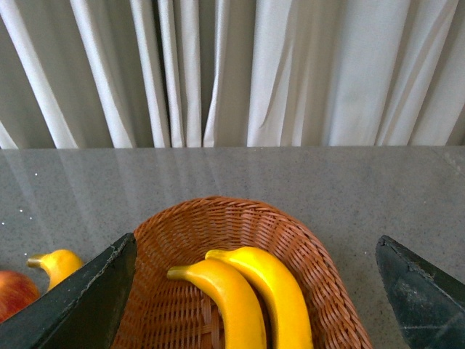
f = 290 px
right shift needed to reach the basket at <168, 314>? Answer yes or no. no
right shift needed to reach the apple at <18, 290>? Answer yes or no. no
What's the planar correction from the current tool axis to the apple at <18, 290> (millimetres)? 222 mm to the left, then 171 mm down
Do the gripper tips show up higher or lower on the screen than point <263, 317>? higher
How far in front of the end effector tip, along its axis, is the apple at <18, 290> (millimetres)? 115 mm
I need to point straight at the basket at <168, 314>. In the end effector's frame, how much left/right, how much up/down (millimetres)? 78 mm to the left, then 217 mm down
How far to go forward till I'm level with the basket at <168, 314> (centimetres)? 12.2 cm
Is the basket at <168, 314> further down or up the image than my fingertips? down
